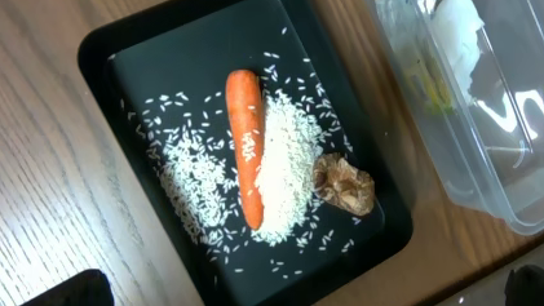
Question: How far away from the viewer does the point at (251, 39) sit?
Answer: 0.382 m

Question: The point at (353, 273) or the point at (399, 3), which one's closer?
Answer: the point at (399, 3)

Question: i need the depth for the point at (65, 155)
Answer: 0.361 m

Question: Estimate how far from the lens the point at (79, 176) is.
Answer: 0.362 m

Question: i need the depth for the point at (202, 239)
Answer: 0.374 m

